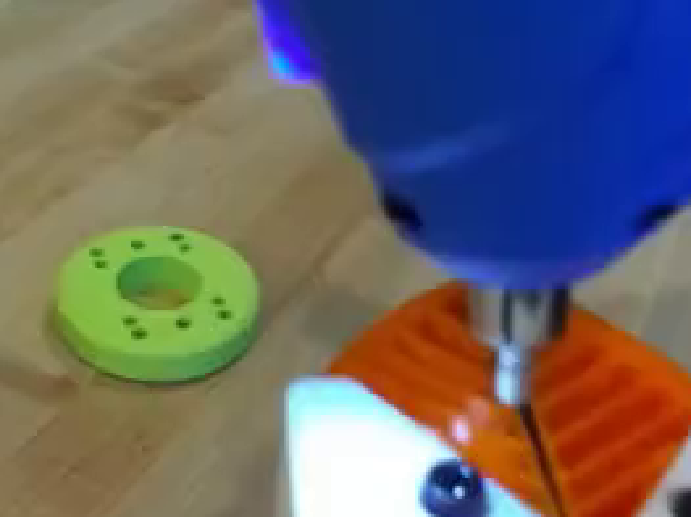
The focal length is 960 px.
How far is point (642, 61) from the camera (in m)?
0.08
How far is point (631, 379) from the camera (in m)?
0.14
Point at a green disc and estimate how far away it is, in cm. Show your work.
Location: (156, 297)
Edges: (56, 304), (258, 304)
Apparent size = 258 - 56 = 202 px
True size ≈ 8.6 cm
Depth = focal length * true size / apparent size = 960 * 8.6 / 202 = 40.9 cm
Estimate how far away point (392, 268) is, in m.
0.47
